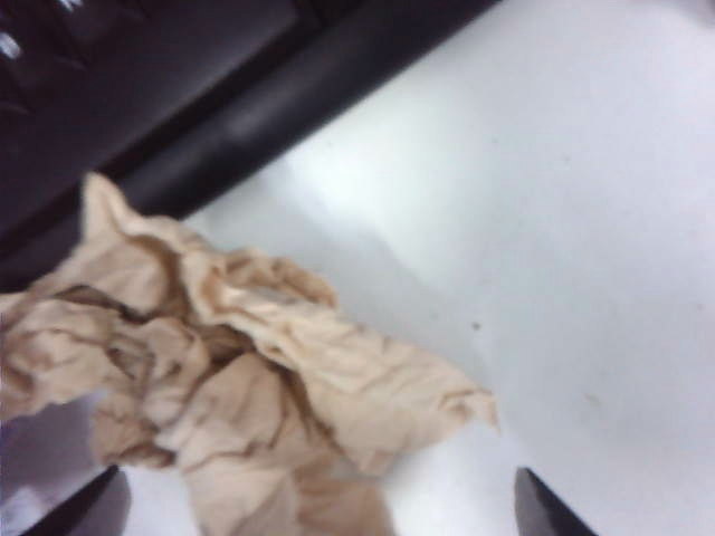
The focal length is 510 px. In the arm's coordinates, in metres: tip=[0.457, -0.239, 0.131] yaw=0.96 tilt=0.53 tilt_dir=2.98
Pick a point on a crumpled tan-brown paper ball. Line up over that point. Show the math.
Crumpled tan-brown paper ball: at (236, 391)
Where the gripper would land: (340, 444)
Offset right in the image: about -0.019 m
Offset up in the image: about 0.012 m
Image right, in the arm's axes = (cos(yaw), sin(yaw)) = (cos(0.96), sin(0.96)) = (0.574, 0.819)
Image up, in the arm's axes = (-sin(yaw), cos(yaw)) = (-0.819, 0.574)
Move = offset right * image right + offset up * image up = -0.019 * (0.574, 0.819) + 0.012 * (-0.819, 0.574) = (-0.021, -0.009) m
Goal = tip + move = (0.457, -0.239) + (-0.021, -0.009) = (0.436, -0.248) m
Distance to move = sqrt((-0.021)^2 + (-0.009)^2) = 0.023 m
Lined up before moving (within 0.02 m)? 0.023 >= 0.02, so no
